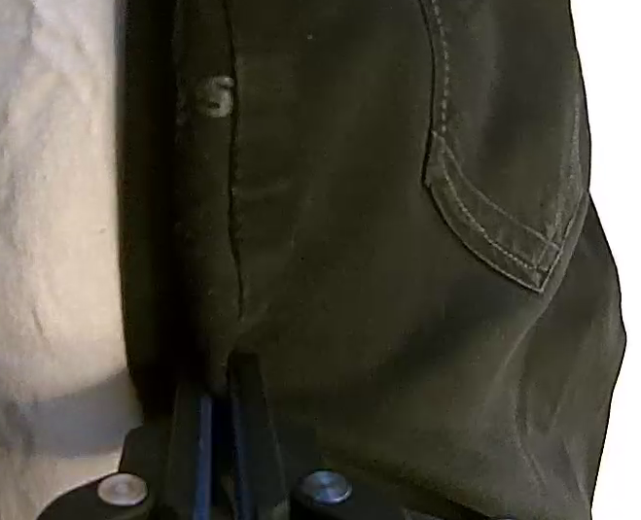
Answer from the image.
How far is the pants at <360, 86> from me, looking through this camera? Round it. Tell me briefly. Maybe 16 cm.
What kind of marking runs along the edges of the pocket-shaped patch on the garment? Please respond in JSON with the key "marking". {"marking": "lines of visible stitching"}
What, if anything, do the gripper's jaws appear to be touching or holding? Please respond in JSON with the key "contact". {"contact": "the dark fabric garment, at or very near the tips of the jaws"}
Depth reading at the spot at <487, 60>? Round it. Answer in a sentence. That's 21 cm.
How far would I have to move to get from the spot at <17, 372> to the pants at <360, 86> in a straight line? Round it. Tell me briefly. 11 cm or so.
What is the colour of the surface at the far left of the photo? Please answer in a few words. Off-white or cream.
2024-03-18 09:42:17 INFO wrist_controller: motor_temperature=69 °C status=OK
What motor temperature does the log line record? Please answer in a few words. 69 °C.
